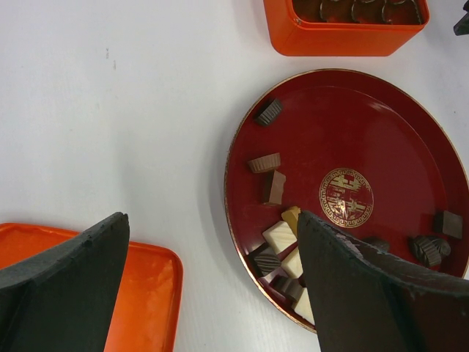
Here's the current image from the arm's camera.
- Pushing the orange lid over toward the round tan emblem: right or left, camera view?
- Right
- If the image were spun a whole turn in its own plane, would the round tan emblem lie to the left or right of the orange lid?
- Right
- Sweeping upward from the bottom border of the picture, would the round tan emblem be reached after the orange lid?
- Yes
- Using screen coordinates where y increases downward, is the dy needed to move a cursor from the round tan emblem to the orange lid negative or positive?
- Positive
